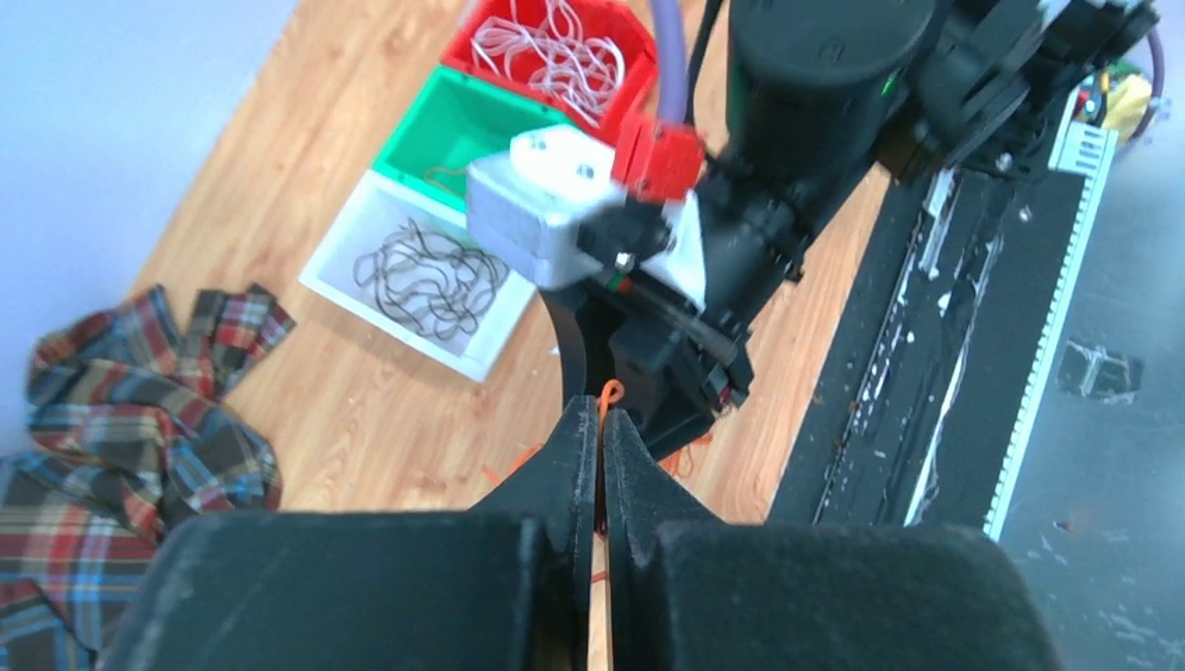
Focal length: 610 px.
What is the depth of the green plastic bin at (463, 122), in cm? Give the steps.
Actual size ≈ 12.1 cm
Edges: (440, 203), (499, 89)
Size in pixels = √((499 - 440)² + (203 - 89)²) = 128 px
Distance from the camera = focal length × actual size / size in pixels = 610 × 12.1 / 128 = 57.7 cm
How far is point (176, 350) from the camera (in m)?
0.616
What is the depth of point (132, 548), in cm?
52.5
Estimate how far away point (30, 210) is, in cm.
54.5
